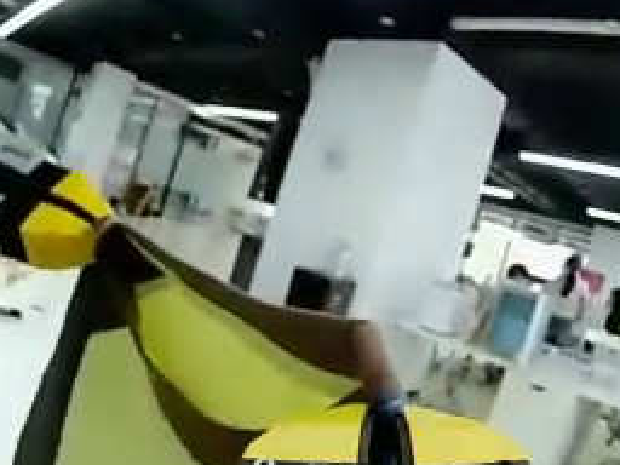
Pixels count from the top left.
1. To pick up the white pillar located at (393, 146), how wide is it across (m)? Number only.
1.433
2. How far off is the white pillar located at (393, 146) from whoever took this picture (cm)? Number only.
331.7
